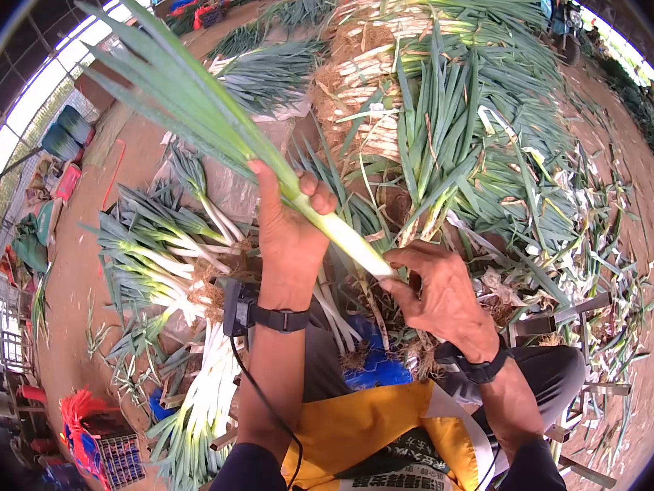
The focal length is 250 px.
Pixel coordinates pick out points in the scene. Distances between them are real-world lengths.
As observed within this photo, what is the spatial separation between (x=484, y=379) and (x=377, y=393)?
0.220 metres

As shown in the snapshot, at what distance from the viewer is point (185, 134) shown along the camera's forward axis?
252mm

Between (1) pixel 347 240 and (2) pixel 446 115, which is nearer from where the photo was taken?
(1) pixel 347 240

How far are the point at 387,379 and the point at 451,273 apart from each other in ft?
1.766

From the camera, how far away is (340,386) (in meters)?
0.354

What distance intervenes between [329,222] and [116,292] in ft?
4.080

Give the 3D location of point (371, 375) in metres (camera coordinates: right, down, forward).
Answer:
(0.132, 0.389, 0.679)

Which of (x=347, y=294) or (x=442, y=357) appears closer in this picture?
(x=442, y=357)

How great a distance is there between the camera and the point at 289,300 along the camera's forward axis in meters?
0.266

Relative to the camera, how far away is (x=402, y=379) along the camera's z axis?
0.634 m

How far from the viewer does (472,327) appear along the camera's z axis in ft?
0.755

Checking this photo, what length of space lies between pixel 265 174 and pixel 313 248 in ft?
0.307

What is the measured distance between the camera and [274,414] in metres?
0.254

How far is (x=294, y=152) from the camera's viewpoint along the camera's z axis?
1039mm

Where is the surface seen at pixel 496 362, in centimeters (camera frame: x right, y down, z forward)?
(19.6, 13.5, 21.9)

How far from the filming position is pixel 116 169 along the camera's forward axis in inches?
55.46

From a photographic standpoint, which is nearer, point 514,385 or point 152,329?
point 514,385

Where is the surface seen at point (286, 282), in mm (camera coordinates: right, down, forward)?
(-42, 38, 262)

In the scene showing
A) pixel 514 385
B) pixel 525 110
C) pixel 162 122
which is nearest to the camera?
pixel 514 385

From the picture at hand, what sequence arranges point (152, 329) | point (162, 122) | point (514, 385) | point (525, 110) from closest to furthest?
point (514, 385)
point (162, 122)
point (525, 110)
point (152, 329)

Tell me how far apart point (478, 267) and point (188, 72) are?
3.056ft

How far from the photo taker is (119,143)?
147.3 centimetres

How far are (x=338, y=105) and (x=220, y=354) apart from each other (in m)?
0.911
